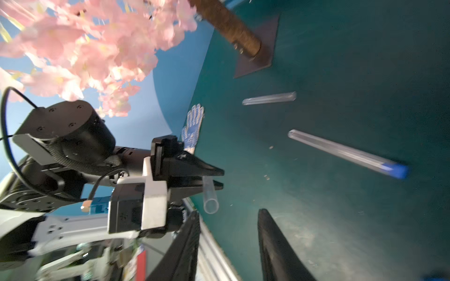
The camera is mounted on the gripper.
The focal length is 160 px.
**Question:** Forward distance along the gripper's axis, fingertips to the blue stopper at (x=399, y=172)? In inches, please. No need to be exact.
**Answer:** The remaining forward travel before the fingers are even with the blue stopper at (x=399, y=172) is 4 inches.

**Question:** You're trying to reach the blue stopper at (x=399, y=172). Move left or right?
**Answer:** The side of the gripper that the blue stopper at (x=399, y=172) is on is the right.

